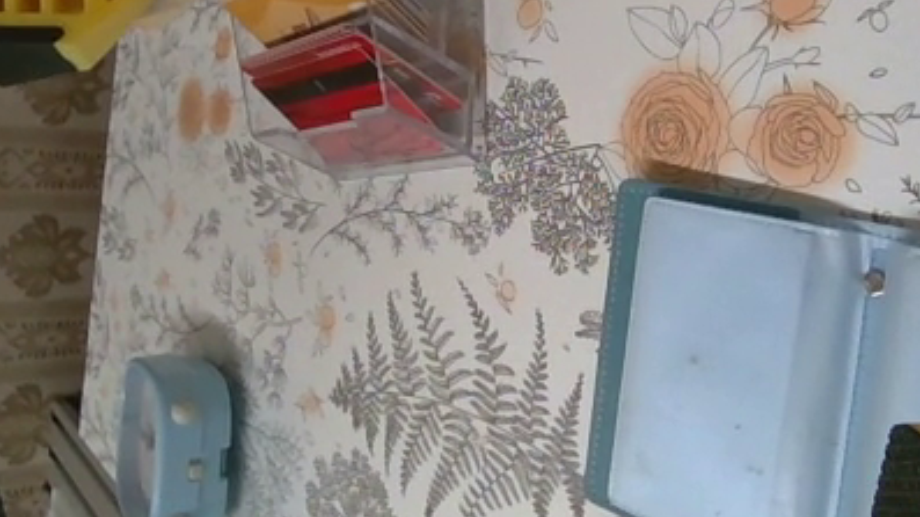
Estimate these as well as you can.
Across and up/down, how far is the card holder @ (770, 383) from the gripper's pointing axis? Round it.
9 centimeters to the right / 9 centimeters down.
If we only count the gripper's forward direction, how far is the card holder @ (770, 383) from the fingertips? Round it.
Approx. 12 centimeters.
